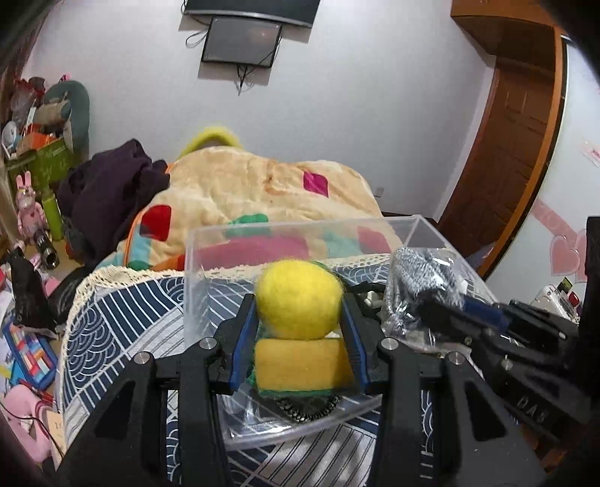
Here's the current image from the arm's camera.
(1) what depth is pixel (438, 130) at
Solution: It's about 1559 millimeters away.
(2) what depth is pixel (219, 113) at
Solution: It's about 1150 millimeters away.
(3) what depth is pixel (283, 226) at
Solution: It's about 203 millimeters away.
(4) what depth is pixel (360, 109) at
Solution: It's about 1340 millimeters away.
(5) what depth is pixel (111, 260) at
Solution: It's about 384 millimeters away.
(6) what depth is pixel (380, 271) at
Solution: It's about 279 millimeters away.
